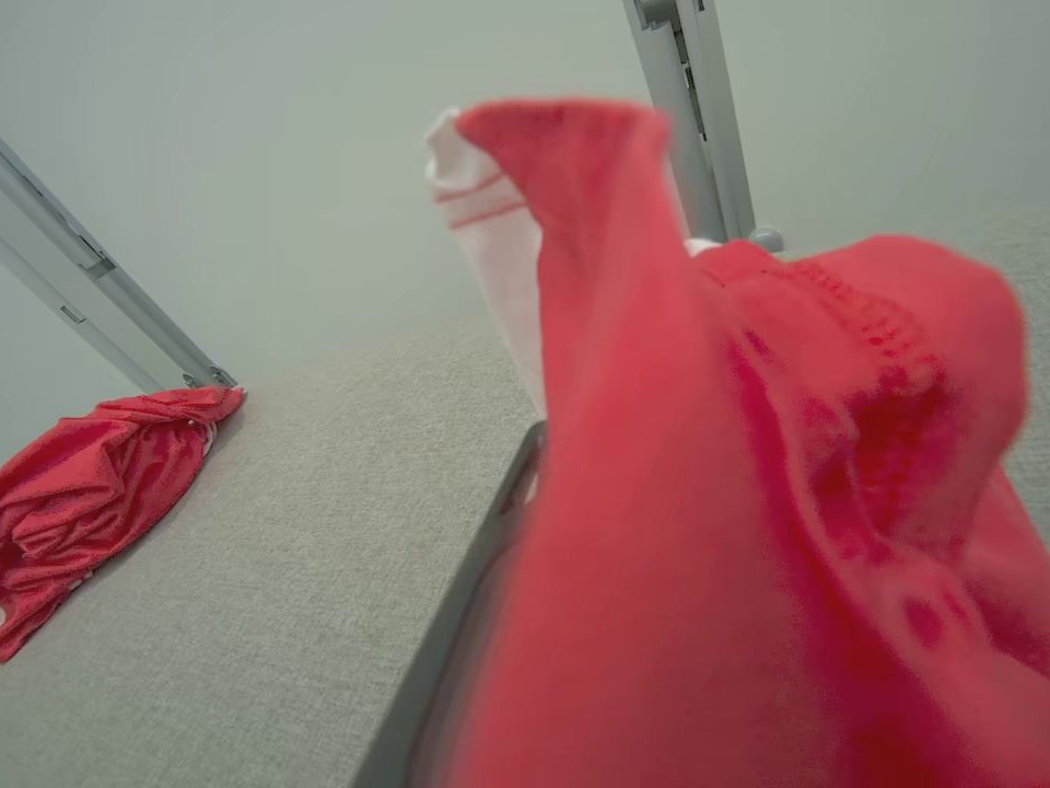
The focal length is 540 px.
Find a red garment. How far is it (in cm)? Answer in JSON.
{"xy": [84, 490], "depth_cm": 34.0}
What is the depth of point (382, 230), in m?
0.757
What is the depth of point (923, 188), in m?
0.528
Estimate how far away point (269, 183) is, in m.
0.751
